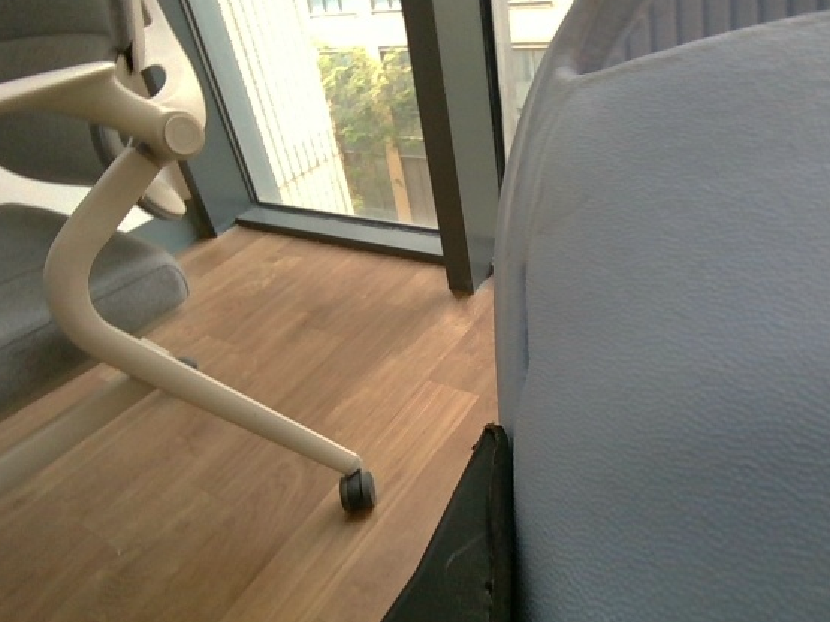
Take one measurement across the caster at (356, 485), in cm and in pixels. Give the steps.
Physical size ≈ 5.2 cm
Opposite edges: (354, 472), (360, 510)
Size in pixels = √((360 - 354)² + (510 - 472)²) = 38 px
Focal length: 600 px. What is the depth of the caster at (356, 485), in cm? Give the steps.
Depth = focal length × physical size / size in pixels = 600 × 5.2 / 38 = 82.1 cm
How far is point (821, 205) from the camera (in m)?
0.062
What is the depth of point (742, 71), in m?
0.069
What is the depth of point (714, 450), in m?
0.063
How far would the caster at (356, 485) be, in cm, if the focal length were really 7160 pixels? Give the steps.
Depth = focal length × physical size / size in pixels = 7160 × 5.2 / 38 = 979.8 cm
